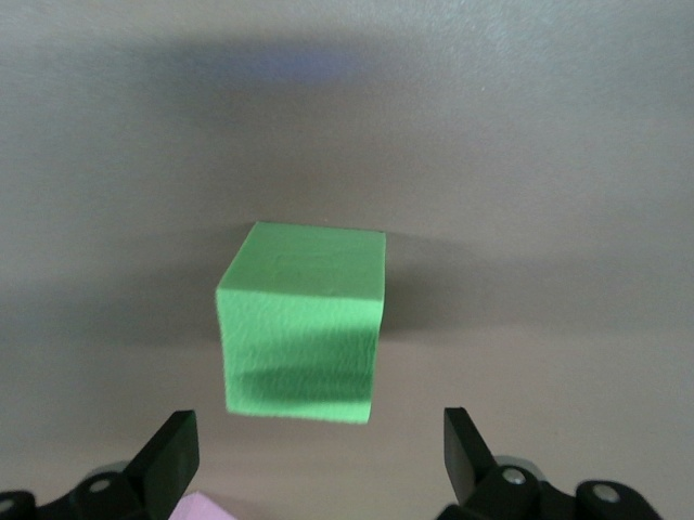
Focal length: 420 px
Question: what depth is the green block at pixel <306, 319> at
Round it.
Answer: Estimated at 15cm.

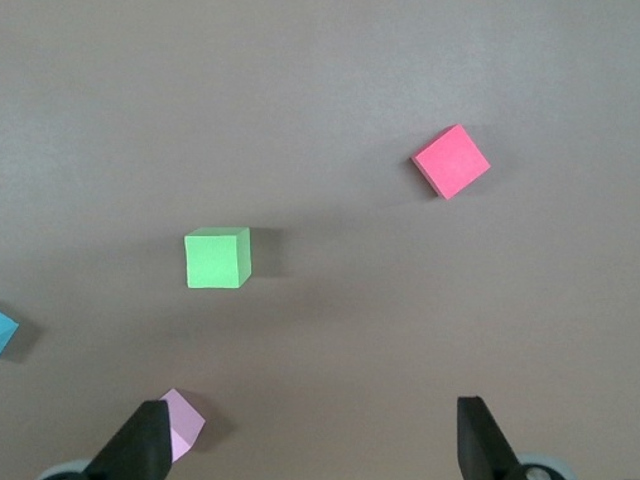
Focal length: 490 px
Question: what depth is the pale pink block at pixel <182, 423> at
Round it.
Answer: Estimated at 61cm.

